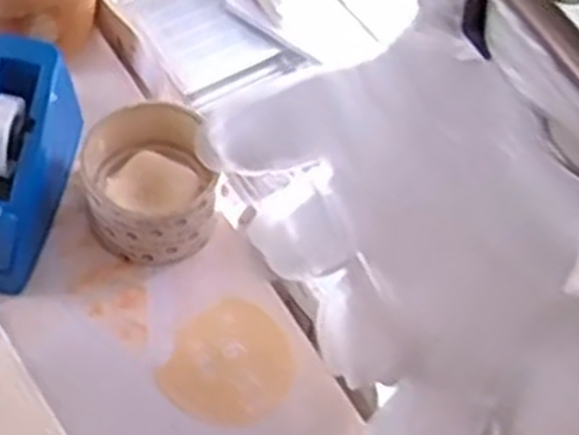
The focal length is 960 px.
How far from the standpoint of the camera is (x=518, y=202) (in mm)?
344

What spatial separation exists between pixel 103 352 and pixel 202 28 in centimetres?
40.6

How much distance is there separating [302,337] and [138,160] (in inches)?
5.68

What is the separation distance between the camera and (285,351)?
0.558m

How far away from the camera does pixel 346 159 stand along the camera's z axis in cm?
43.5

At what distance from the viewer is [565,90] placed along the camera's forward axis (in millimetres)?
306

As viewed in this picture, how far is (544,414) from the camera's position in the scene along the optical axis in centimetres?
34.9

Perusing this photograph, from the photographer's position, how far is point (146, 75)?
663 mm

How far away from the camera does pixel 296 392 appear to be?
0.546 metres

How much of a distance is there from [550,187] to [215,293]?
0.946ft

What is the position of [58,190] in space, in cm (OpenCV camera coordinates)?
(-14.2, -1.8, 58.3)

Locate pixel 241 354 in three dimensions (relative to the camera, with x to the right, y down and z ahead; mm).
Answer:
(-27, 79, 551)

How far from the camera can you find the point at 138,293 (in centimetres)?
57.6

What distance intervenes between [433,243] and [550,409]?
82mm

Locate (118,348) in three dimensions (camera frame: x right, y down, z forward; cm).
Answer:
(-9.9, 7.6, 54.7)

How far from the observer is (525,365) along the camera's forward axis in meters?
0.356

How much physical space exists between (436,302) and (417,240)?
0.027 m

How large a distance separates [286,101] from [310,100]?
15 millimetres
